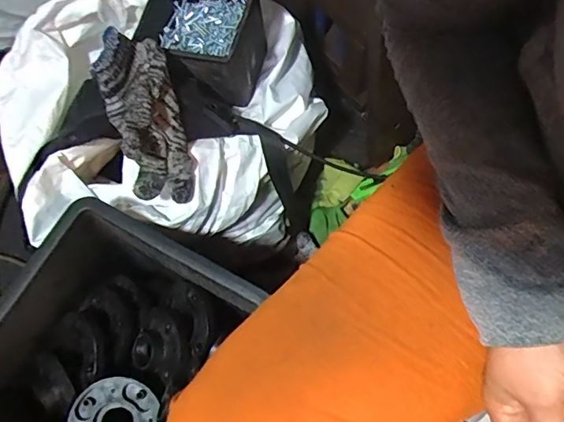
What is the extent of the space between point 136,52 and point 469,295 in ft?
1.421

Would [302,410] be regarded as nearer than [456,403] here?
Yes

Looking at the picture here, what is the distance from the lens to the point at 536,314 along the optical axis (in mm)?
293

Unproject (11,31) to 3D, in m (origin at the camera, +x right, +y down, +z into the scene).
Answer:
(-0.499, -0.332, 0.894)

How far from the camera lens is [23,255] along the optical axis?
0.798 metres

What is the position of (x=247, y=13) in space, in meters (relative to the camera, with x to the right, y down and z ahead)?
(-0.041, -0.233, 0.573)

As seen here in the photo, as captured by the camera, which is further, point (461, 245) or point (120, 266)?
point (120, 266)

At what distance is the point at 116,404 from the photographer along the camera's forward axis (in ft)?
1.715

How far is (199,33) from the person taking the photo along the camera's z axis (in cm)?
61.6

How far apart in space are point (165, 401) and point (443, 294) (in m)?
0.315

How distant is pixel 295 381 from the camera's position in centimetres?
33.3

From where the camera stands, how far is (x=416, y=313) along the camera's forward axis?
346 mm

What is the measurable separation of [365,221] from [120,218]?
11.42 inches

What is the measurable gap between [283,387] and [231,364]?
1.66 inches

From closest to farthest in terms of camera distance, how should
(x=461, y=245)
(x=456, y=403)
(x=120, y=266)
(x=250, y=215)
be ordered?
(x=461, y=245) → (x=456, y=403) → (x=120, y=266) → (x=250, y=215)

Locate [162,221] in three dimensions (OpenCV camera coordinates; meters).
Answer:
(-0.139, 0.012, 0.564)

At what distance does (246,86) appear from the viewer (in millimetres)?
644

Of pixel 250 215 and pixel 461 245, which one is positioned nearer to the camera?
pixel 461 245

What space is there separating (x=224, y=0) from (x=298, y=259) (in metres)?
0.402

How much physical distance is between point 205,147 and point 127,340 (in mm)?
250

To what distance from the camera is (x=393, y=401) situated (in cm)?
33.7

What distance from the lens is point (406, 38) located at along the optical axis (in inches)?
13.70

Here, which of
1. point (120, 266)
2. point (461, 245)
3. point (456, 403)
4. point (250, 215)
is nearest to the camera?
point (461, 245)
